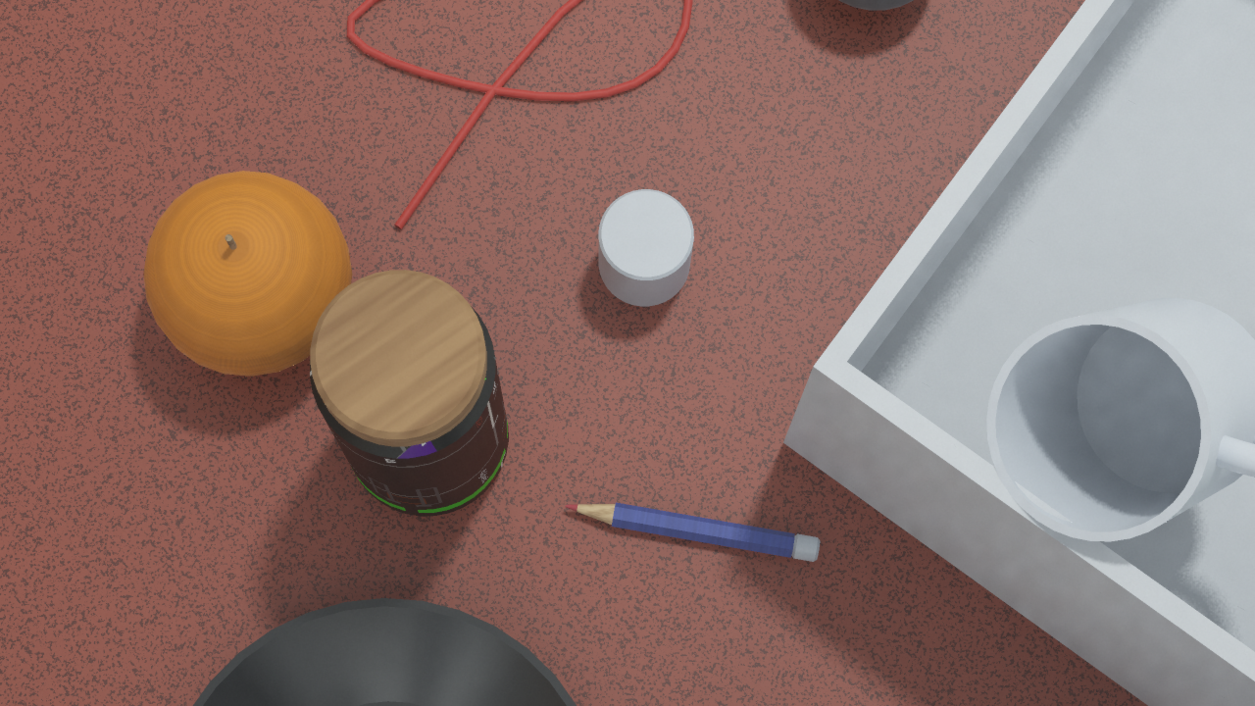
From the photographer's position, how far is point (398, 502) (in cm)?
79.4

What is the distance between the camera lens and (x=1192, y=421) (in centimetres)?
76.7

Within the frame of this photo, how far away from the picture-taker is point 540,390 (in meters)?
0.83

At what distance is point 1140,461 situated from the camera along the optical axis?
2.547ft

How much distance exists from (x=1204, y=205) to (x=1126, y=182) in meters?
0.03

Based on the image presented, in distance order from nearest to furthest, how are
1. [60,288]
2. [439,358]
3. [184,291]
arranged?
[439,358] < [184,291] < [60,288]

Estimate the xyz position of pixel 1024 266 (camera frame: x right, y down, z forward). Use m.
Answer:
(0.152, -0.033, 0.845)

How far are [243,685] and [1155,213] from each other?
1.270 feet

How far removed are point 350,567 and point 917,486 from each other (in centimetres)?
21.3

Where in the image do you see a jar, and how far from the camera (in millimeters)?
(411, 391), 696 millimeters

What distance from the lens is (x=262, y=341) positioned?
0.78 metres

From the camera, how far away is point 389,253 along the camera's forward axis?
0.85 meters

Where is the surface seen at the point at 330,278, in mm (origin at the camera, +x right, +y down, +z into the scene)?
(-106, -26, 790)

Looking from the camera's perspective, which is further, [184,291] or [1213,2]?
[1213,2]

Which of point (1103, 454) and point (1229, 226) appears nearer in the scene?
point (1103, 454)

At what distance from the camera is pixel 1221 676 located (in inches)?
27.97

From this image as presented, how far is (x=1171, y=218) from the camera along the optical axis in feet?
2.79

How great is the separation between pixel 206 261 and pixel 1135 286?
349 mm

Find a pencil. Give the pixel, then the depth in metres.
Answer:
[703, 529], 0.813 metres
